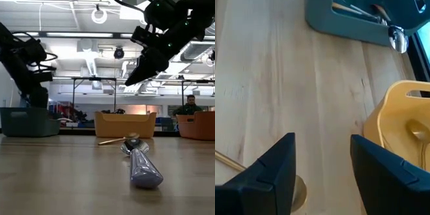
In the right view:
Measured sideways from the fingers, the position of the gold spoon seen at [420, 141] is 15 cm to the right.
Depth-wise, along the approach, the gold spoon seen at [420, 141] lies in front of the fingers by 17 cm.
